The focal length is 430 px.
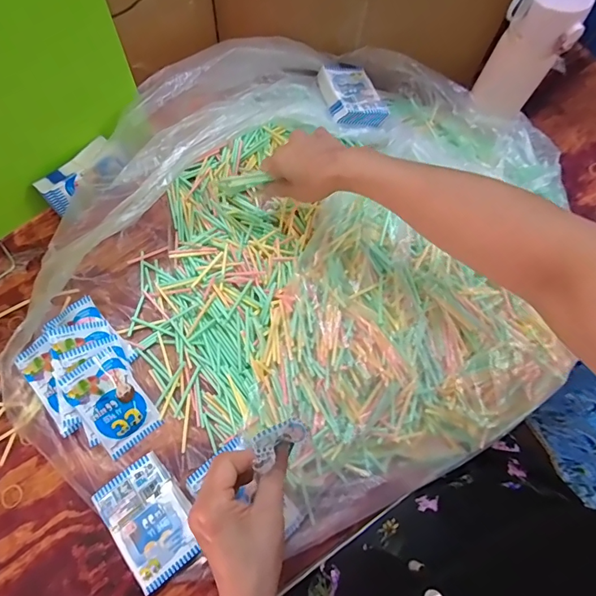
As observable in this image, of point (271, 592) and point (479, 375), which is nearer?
point (271, 592)

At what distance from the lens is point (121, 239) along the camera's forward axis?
0.54 m

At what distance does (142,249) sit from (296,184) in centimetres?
22.4

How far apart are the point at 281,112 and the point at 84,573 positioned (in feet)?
1.81

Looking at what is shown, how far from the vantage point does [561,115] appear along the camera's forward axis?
0.64 m

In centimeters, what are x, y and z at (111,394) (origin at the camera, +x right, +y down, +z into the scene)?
(-20.0, 10.3, 45.0)

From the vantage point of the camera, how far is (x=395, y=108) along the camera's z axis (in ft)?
2.03

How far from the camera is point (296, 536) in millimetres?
441

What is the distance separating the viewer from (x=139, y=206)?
452mm

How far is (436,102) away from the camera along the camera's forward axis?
576 millimetres

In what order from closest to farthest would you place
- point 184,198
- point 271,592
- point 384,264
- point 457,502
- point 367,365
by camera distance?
point 271,592, point 457,502, point 367,365, point 384,264, point 184,198

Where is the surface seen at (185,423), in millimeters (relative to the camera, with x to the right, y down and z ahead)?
(-124, 136, 468)

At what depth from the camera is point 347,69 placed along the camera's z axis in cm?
63.2

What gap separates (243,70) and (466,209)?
1.247 feet

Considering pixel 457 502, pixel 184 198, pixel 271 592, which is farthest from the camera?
pixel 184 198

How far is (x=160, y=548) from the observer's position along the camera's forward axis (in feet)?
1.35

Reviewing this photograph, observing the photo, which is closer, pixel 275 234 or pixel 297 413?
pixel 297 413

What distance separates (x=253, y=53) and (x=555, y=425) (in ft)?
2.36

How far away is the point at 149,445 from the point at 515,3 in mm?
626

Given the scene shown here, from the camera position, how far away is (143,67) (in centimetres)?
58.9

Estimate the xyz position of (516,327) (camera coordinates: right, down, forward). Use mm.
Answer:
(224, 30, 477)

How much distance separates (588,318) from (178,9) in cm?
59.8

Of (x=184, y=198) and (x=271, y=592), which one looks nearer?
(x=271, y=592)
